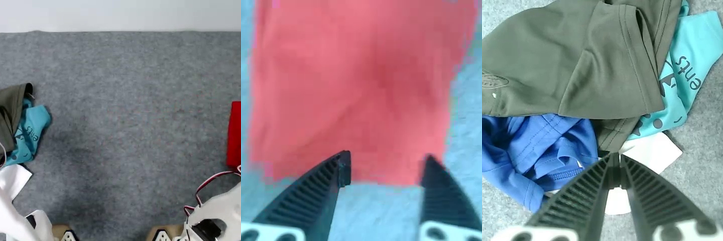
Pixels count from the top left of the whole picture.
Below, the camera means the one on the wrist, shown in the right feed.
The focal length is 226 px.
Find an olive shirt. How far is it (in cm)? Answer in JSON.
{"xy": [573, 60], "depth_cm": 24.1}
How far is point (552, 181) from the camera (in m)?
0.236
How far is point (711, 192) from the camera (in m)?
0.259
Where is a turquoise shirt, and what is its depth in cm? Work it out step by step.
Location: (693, 70)
Opposite edges: (661, 131), (709, 11)
Span in pixels = √((709 − 661)² + (131 − 11)²) = 129 px
Real span ≈ 14.4 cm
Depth = focal length × real span ÷ span in pixels = 226 × 14.4 ÷ 129 = 25.2 cm
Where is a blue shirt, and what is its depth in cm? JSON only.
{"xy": [528, 150], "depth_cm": 22.0}
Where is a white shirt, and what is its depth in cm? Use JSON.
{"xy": [650, 150], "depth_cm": 24.9}
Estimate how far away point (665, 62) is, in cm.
24.1
